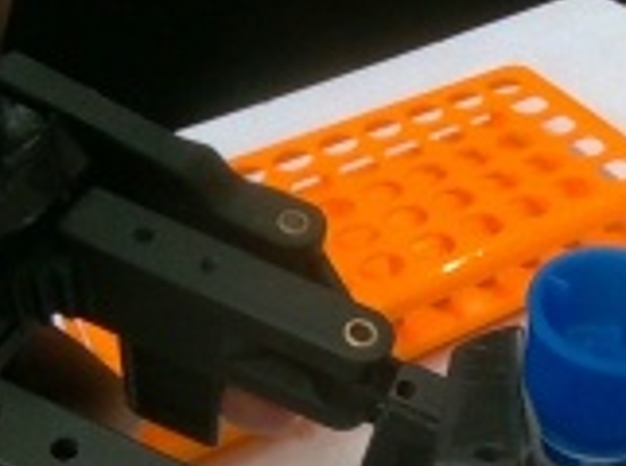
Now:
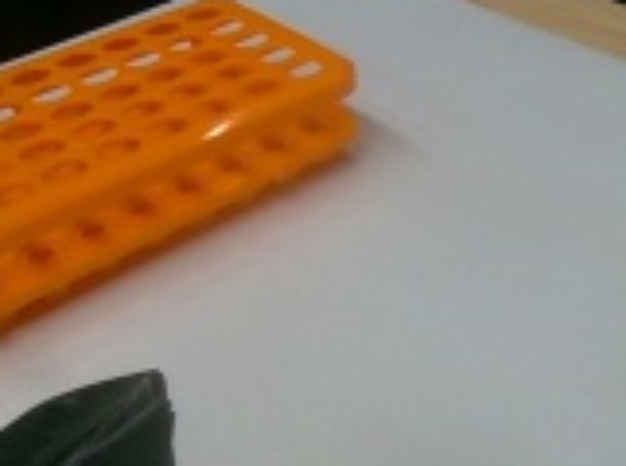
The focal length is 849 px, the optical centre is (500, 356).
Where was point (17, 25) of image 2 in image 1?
[258, 13]
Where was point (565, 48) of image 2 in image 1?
out of view
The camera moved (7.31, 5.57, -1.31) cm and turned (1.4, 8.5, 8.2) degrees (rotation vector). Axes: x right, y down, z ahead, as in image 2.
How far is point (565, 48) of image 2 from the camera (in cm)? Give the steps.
In image 1: out of view, so can't triangulate
Depth by eye: about 48.7 cm
